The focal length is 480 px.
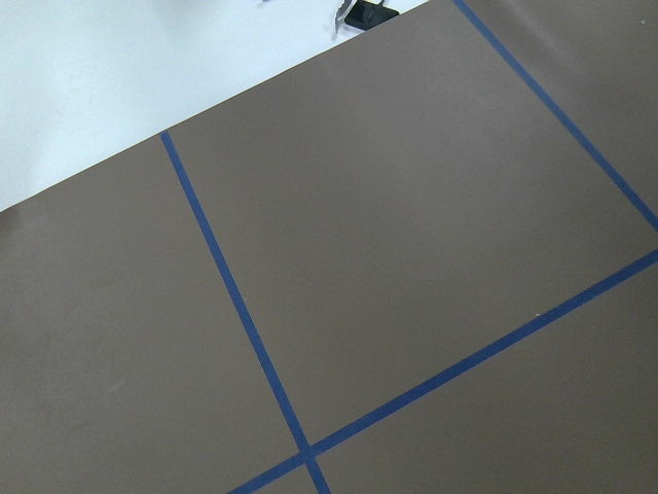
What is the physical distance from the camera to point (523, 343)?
44.8cm

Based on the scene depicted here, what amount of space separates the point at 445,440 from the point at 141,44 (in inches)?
29.15

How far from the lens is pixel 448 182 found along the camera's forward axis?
0.516m

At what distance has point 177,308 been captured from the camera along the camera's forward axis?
499 millimetres

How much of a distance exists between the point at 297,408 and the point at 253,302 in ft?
0.377

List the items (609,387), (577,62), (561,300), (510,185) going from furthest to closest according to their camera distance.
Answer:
(577,62)
(510,185)
(561,300)
(609,387)

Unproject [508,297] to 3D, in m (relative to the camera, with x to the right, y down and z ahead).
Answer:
(0.175, 0.048, 0.464)

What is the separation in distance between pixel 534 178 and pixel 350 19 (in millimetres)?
409

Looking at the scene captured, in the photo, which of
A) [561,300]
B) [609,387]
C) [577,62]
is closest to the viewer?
[609,387]

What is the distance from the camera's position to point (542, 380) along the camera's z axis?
0.435 meters

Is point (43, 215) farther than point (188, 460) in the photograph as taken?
Yes

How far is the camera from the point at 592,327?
446 millimetres

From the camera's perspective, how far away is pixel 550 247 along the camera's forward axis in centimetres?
47.8

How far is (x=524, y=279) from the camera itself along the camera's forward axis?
18.47 inches

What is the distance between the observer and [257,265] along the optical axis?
506mm

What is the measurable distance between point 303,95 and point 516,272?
319 millimetres

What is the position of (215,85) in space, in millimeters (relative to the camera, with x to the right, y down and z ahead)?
(-174, -250, 731)

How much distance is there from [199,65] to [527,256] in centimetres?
56.7

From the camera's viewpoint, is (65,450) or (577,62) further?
(577,62)

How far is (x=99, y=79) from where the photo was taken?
762 millimetres

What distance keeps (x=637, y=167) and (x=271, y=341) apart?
420 mm

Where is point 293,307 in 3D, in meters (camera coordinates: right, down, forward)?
(-0.036, 0.059, 0.485)

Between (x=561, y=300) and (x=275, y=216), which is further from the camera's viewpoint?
(x=275, y=216)
